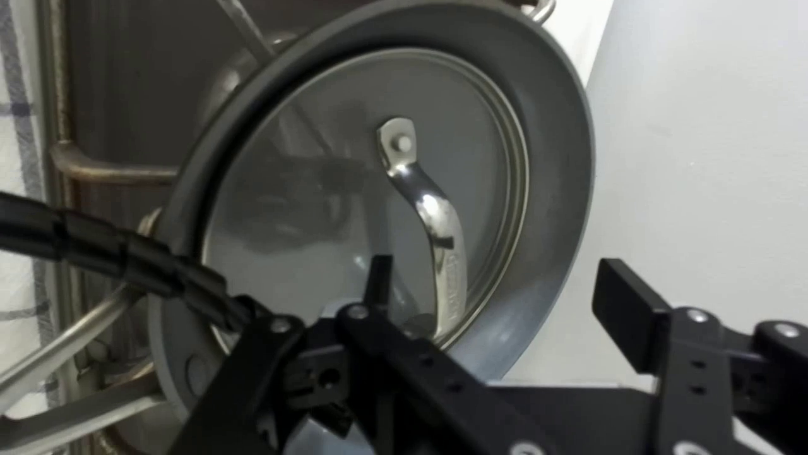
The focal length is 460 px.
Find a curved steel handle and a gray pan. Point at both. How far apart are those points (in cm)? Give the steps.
Curved steel handle: pixel (442, 234), depth ≈ 18.7 cm
Gray pan: pixel (561, 151), depth ≈ 23.2 cm
Difference in the image plane ≈ 7.5 cm
Depth difference = 23.2 − 18.7 = 4.5 cm
Distance = √(difference in the image plane² + depth difference²) = √(7.5² + 4.5²) = 8.7 cm
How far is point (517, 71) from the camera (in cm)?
19.1
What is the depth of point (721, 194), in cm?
29.9
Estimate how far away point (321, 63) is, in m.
0.152
